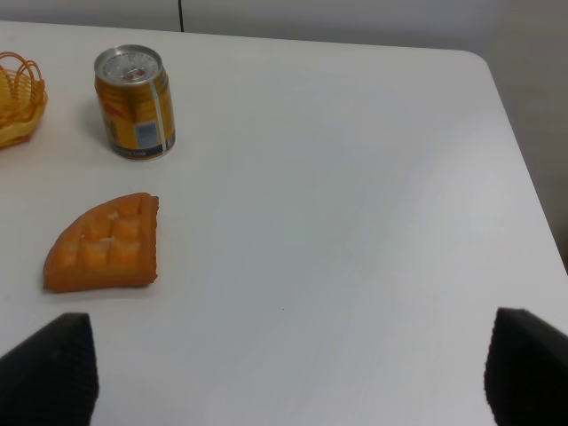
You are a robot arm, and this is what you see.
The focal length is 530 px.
Q: Compute the depth of pixel (114, 354) in camera coordinates.
A: 40.1 centimetres.
Q: Pixel (280, 19) closer than pixel (475, 364)? True or false?
A: False.
Q: How far does pixel (224, 188) lie from the point of view of this shot?
A: 51.0 centimetres.
Q: Measured from the camera, is pixel (239, 170) farther than pixel (359, 321)? True or false?
A: True.
